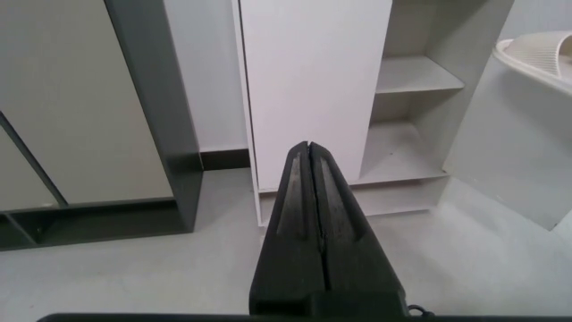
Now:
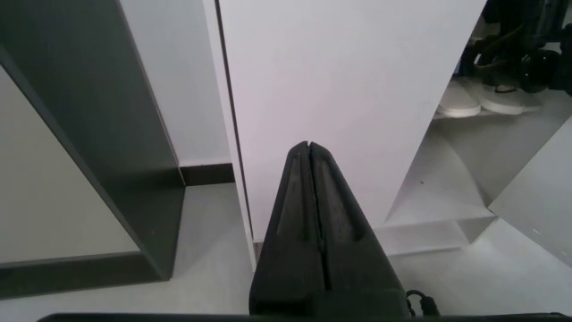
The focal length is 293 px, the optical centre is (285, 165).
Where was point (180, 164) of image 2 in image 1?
[200, 149]
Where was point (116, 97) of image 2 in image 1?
[165, 82]
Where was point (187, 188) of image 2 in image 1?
[204, 172]
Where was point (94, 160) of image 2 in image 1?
[153, 115]
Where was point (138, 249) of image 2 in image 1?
[172, 197]
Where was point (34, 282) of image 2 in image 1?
[87, 233]
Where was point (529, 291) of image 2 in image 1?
[485, 240]
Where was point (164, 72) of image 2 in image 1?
[194, 72]
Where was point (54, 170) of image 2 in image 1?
[128, 119]
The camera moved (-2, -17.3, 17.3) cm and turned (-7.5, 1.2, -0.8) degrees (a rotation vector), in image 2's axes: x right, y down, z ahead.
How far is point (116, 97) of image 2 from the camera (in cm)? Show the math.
Match in image 1: (165, 82)
Lens distortion: small
Corrected for the turn = (165, 82) rotated by (7.5, -1.2, 0.8) degrees = (153, 36)
Parallax in y = 36 - 97 = -61 px
Pixels from centre = 36 - 165 = -129 px
Depth = (focal length * move down - pixels from centre * move ahead) / parallax = (293 * (-17.3) - (-129) * 17.3) / (-61) = (-5068.9 - (-2231.7)) / (-61) = -2837.2 / (-61) = 46.5 cm
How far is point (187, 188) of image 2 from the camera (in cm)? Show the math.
Match in image 1: (204, 172)
Lens distortion: small
Corrected for the turn = (204, 172) rotated by (7.5, -1.2, 0.8) degrees = (197, 132)
Parallax in y = 132 - 188 = -56 px
Pixels from centre = 132 - 165 = -33 px
Depth = (focal length * move down - pixels from centre * move ahead) / parallax = (293 * (-17.3) - (-33) * 17.3) / (-56) = (-5068.9 - (-570.9)) / (-56) = -4498 / (-56) = 80.3 cm
